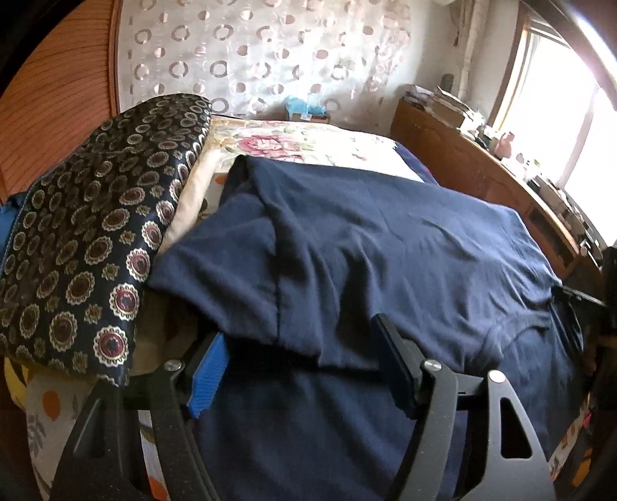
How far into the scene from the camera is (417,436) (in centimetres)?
4.5

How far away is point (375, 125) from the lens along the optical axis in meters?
1.712

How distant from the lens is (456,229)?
0.225 metres

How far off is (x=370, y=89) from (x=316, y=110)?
1.658 ft

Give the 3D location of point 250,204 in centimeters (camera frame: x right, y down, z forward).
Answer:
(-3.8, -4.1, 16.6)

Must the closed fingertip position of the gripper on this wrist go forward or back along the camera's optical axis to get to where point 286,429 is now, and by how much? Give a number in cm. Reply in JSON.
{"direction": "back", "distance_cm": 3.4}

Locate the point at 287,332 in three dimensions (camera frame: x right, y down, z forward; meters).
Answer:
(-0.008, 0.035, 0.112)

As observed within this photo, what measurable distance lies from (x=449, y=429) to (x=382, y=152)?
45.54 inches

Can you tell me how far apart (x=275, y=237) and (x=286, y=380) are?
8.3cm

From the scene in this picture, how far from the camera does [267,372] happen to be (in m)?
0.115

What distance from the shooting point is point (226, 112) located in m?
1.433

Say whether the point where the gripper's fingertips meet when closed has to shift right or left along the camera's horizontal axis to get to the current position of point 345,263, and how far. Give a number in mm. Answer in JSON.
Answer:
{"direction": "right", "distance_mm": 27}

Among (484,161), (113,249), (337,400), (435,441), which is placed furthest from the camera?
(484,161)

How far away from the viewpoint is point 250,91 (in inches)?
53.61

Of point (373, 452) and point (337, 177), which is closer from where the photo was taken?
point (373, 452)

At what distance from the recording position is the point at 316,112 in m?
1.463

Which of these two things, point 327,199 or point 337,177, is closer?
point 327,199

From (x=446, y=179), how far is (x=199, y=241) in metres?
1.657

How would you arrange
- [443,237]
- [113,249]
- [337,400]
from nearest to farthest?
1. [113,249]
2. [337,400]
3. [443,237]

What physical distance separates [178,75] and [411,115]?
1776 mm

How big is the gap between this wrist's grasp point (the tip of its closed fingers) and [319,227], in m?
0.071

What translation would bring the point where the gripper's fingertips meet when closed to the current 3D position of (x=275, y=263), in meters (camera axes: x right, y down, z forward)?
(-0.015, -0.033, 0.003)

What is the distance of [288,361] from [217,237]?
7.9 centimetres

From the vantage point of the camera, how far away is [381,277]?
0.155 metres

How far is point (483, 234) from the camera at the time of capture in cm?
23.9

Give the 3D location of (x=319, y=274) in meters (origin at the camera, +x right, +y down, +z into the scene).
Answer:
(0.010, 0.008, 0.138)

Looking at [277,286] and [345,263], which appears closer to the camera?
[277,286]
